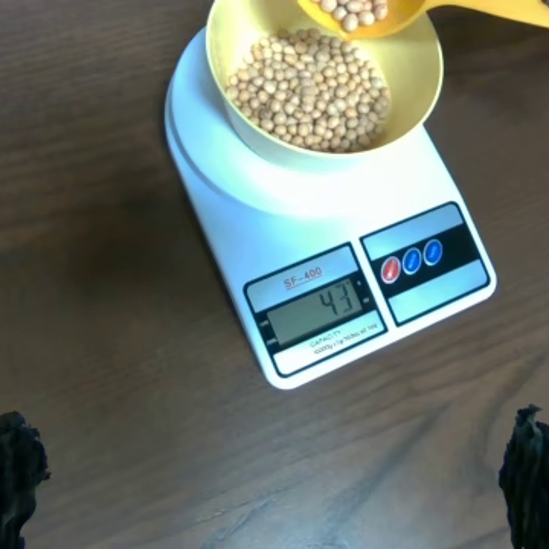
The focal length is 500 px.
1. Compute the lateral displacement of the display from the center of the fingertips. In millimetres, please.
Right: 30 millimetres.
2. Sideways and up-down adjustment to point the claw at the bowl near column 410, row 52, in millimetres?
Right: 72 millimetres, up: 62 millimetres.
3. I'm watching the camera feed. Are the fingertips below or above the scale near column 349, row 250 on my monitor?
Below.
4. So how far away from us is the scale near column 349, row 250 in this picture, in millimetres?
282 millimetres.
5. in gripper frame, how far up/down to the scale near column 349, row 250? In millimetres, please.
Down: 40 millimetres.
